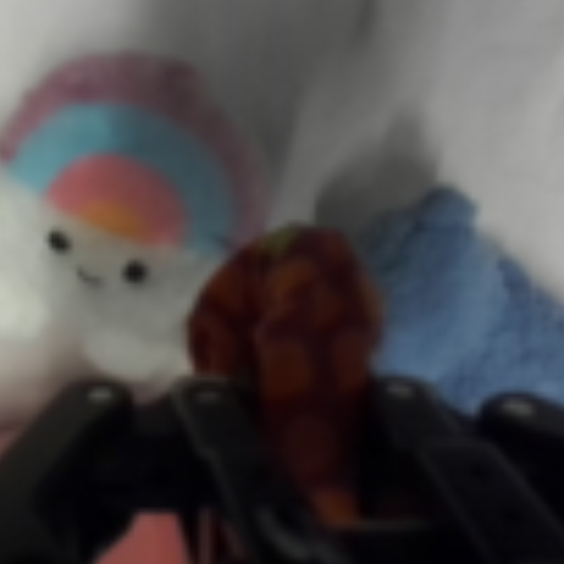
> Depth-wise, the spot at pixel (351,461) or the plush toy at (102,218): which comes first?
the spot at pixel (351,461)
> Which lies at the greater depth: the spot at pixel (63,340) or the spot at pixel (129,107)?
the spot at pixel (63,340)
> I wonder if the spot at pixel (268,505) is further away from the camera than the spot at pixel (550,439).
no
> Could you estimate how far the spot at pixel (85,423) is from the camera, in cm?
10.8 centimeters
